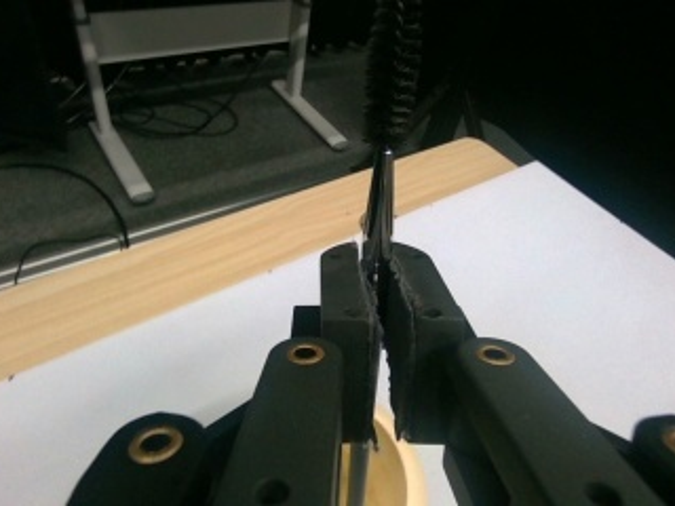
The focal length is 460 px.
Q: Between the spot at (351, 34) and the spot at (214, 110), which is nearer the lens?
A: The spot at (214, 110) is nearer the lens.
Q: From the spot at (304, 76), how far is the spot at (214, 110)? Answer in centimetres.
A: That's roughly 49.0 cm.
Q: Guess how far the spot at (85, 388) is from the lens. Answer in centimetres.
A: Maybe 30.8 cm.
